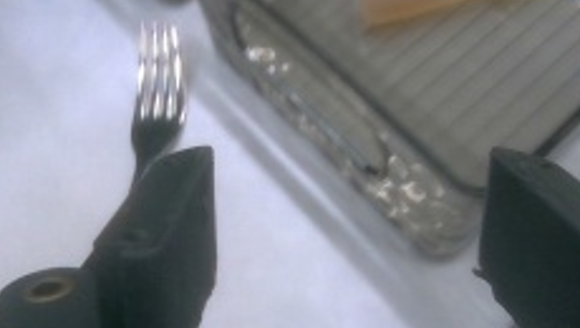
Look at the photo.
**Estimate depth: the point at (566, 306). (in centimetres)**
7.1 cm

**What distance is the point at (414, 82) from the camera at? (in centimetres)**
24.8 cm

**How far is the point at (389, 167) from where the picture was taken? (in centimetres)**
18.0 cm

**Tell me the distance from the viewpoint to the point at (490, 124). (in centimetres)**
23.6 cm

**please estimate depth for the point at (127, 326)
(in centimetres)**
6.7 cm

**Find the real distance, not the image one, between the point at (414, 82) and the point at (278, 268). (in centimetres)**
10.4 cm

